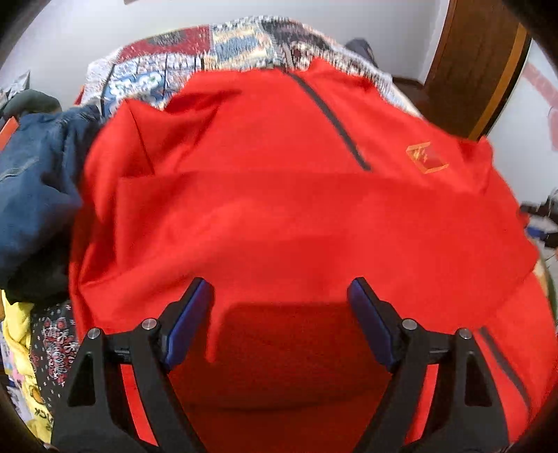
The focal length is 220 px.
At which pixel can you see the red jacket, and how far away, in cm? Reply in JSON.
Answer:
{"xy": [279, 209], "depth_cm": 14.9}

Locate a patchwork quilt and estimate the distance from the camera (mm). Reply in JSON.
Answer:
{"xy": [209, 49], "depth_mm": 372}

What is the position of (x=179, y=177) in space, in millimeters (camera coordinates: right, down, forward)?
(-71, -34, 139)

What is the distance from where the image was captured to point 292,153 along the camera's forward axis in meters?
0.167

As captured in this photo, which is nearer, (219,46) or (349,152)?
(349,152)

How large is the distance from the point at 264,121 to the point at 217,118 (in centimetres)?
4.9

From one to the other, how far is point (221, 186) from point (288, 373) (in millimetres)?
129

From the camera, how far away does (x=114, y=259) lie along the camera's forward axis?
0.128 metres

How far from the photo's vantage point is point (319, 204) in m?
0.152

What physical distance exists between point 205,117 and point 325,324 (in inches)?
8.16

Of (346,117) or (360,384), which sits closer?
(360,384)

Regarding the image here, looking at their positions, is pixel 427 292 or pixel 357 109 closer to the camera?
pixel 427 292

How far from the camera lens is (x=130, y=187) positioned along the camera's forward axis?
0.398 feet

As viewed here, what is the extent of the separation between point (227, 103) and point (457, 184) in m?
0.276

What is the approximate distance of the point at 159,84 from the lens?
0.310 metres

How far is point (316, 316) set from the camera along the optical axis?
4.50 inches

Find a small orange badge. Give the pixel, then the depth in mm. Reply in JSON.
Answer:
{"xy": [427, 159], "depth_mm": 198}

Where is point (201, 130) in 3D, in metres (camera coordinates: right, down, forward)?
(-0.077, -0.092, 0.185)

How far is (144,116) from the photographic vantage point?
153 millimetres

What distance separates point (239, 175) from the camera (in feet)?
0.494
